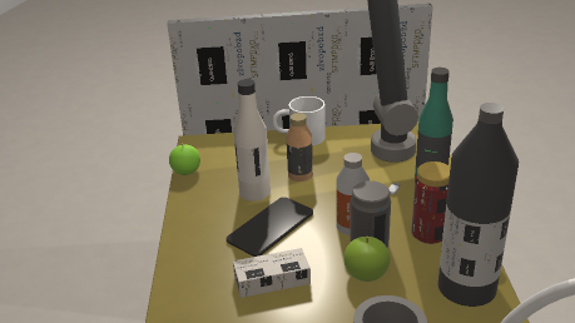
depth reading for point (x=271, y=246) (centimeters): 115.2
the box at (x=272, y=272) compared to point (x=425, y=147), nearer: box at (x=272, y=272)
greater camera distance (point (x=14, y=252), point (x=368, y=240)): point (x=14, y=252)
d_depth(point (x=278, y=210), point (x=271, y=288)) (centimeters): 17.3
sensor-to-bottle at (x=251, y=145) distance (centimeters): 121.1
